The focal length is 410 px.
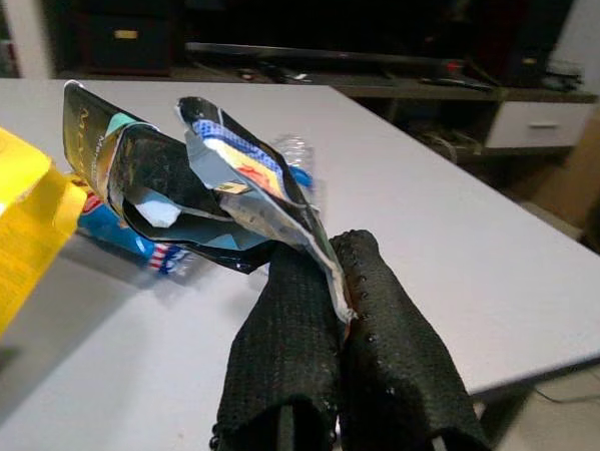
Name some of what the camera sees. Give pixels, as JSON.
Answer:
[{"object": "crumpled dark wrapper", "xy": [191, 184]}]

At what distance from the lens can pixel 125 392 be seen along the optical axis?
8.40 inches

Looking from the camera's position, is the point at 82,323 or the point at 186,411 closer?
the point at 186,411

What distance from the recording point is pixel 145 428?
0.649ft

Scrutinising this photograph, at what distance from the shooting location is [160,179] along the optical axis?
104 millimetres

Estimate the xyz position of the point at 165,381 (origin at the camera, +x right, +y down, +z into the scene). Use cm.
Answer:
(-7.3, 8.5, 22.2)

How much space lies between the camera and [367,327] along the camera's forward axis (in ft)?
0.21

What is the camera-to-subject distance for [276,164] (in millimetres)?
84

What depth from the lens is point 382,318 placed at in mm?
64

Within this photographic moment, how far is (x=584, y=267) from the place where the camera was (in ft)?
1.28

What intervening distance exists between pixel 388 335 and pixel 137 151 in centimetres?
8.1

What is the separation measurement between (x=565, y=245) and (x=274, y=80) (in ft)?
3.10

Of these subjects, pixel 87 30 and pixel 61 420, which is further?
pixel 87 30

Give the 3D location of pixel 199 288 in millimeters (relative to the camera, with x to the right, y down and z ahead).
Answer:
(-72, 45, 292)

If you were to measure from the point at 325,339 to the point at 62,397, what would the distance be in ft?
0.67

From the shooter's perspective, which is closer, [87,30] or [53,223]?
[53,223]

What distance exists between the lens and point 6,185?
0.19 m

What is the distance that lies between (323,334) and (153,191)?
6.5 centimetres
